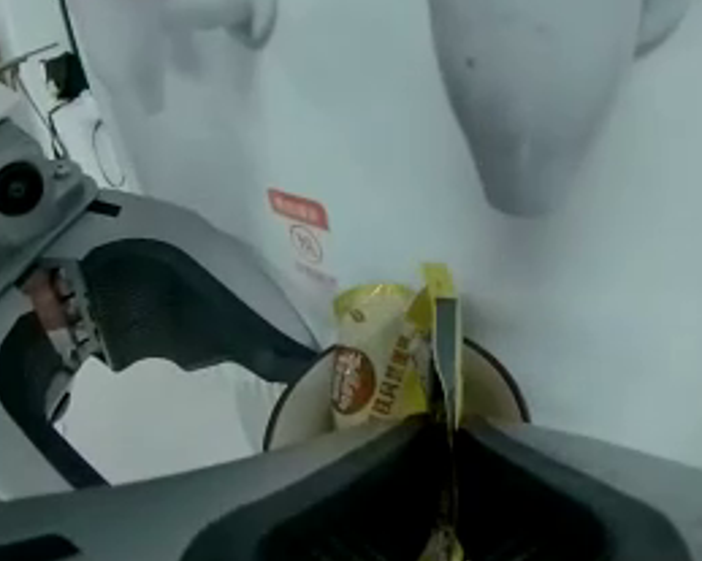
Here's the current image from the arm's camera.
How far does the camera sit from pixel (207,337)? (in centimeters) 17.8
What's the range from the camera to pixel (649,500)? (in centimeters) 5.8
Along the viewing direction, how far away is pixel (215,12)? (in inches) 4.1
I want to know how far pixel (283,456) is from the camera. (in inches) 3.7
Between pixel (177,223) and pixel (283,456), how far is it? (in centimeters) 10.4
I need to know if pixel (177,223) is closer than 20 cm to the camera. Yes
